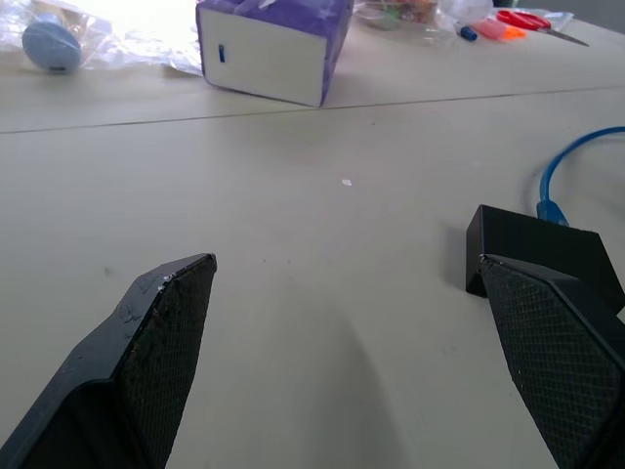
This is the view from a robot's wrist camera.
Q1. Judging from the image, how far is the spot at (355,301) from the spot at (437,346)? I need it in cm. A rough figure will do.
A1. Roughly 3 cm

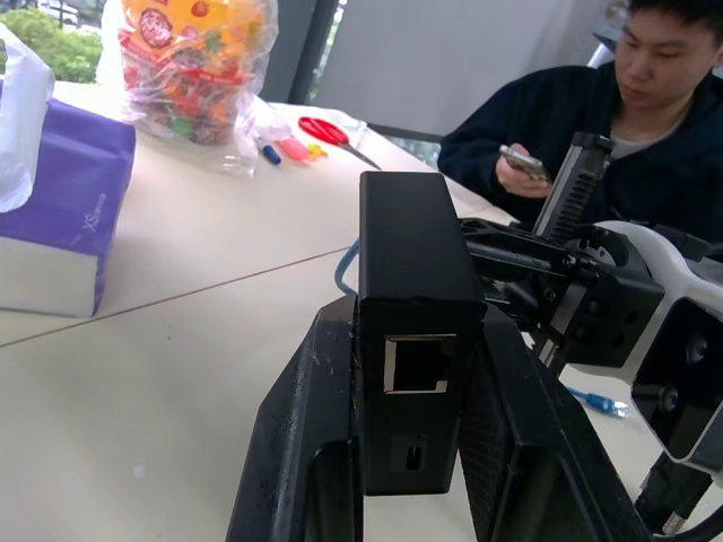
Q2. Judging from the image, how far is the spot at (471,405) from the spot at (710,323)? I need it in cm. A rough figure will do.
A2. Roughly 10 cm

